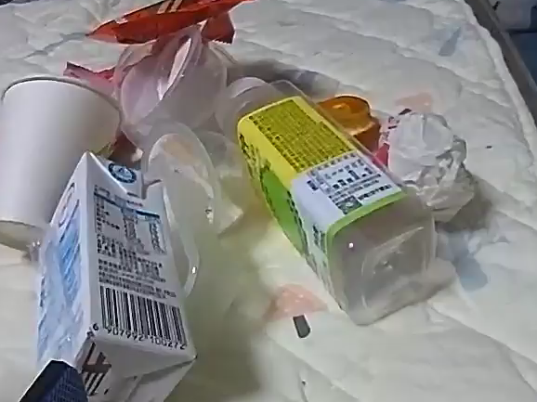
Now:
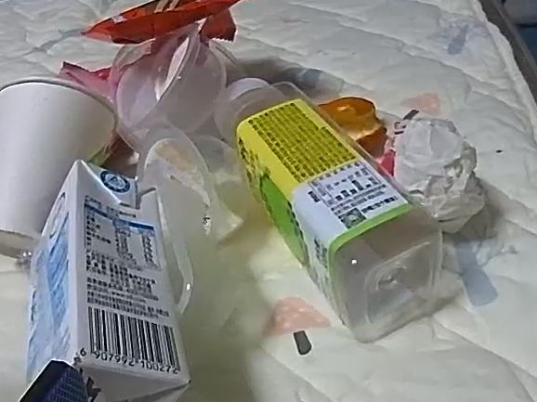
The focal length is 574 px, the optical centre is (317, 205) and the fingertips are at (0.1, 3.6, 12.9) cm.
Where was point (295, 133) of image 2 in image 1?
[294, 127]
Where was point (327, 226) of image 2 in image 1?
[325, 213]
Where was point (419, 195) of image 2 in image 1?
[412, 185]
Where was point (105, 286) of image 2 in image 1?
[115, 268]
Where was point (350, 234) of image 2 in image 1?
[347, 219]
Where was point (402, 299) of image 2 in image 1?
[398, 284]
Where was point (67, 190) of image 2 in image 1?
[76, 180]
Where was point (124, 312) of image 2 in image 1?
[133, 292]
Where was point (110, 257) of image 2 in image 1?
[119, 242]
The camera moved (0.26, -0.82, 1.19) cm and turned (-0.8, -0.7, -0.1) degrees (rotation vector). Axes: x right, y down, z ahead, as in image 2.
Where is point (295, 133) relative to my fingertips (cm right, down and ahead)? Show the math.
Match in image 1: (294, 127)
Lens distortion: small
Corrected for the turn = (294, 127) rotated by (0.8, 0.7, 0.1) degrees = (301, 119)
Parallax in y = 119 - 133 = -14 px
Pixels from centre = 119 - 205 = -86 px
Depth = (focal length × move down - pixels from centre × move ahead) / parallax = (574 × (-0.82) - (-86) × 1.19) / (-14) = (-470.68 - (-102.34)) / (-14) = -368.34 / (-14) = 26.3 cm
Right of the camera = (x - centre x) × depth / focal length = (295 - 317) × 26.3 / 574 = -1.0 cm
Down from the camera = (y - centre y) × depth / focal length = (133 - 205) × 26.3 / 574 = -3.3 cm
Offset = (right, down, depth) - fingertips = (-1.0, -3.3, 26.3) - (0.1, 3.6, 12.9) = (-1.1, -6.9, 13.4) cm
Between the fingers? no
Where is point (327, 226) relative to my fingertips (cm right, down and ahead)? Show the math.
Match in image 1: (325, 213)
Lens distortion: small
Corrected for the turn = (325, 213) rotated by (0.8, 0.7, 0.1) degrees = (332, 205)
Parallax in y = 205 - 226 = -21 px
Pixels from centre = 205 - 205 = 0 px
Depth = (focal length × move down - pixels from centre × move ahead) / parallax = (574 × (-0.82) - 0 × 1.19) / (-21) = (-470.68 - 0) / (-21) = -470.68 / (-21) = 22.4 cm
Right of the camera = (x - centre x) × depth / focal length = (327 - 317) × 22.4 / 574 = 0.4 cm
Down from the camera = (y - centre y) × depth / focal length = (226 - 205) × 22.4 / 574 = 0.8 cm
Offset = (right, down, depth) - fingertips = (0.4, 0.8, 22.4) - (0.1, 3.6, 12.9) = (0.3, -2.8, 9.5) cm
Between the fingers? no
